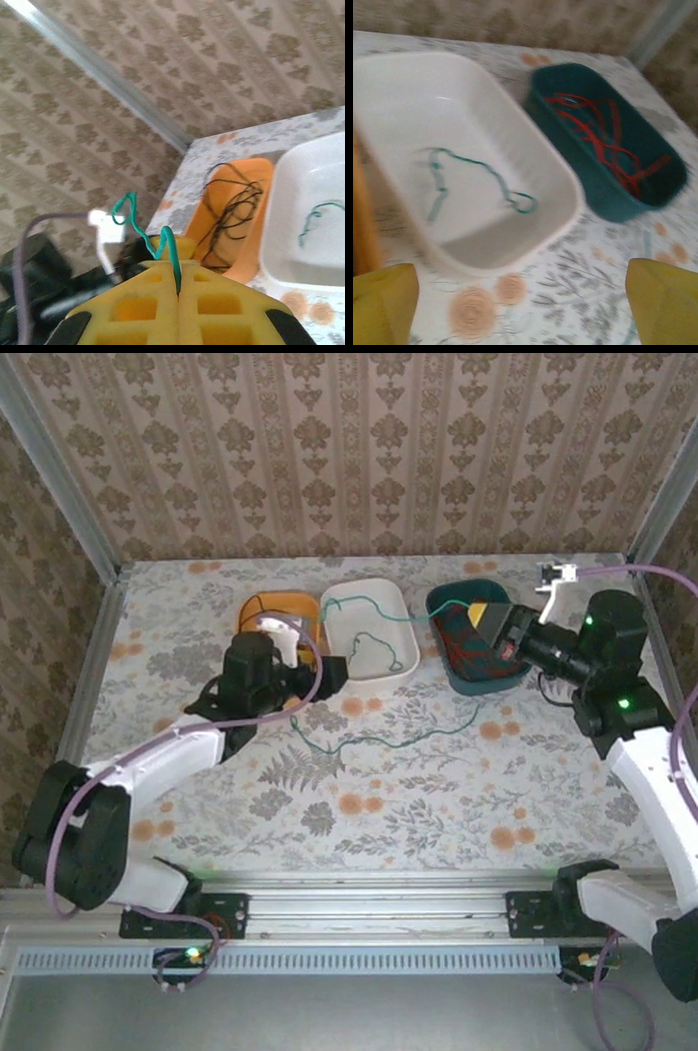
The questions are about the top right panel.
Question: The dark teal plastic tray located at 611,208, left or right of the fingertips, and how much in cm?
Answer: Approximately 10.9 centimeters right.

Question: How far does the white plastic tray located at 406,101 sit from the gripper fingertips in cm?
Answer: The gap is 29.4 centimeters.

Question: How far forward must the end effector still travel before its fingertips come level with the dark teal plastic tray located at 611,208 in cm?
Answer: Close to 20.8 centimeters.

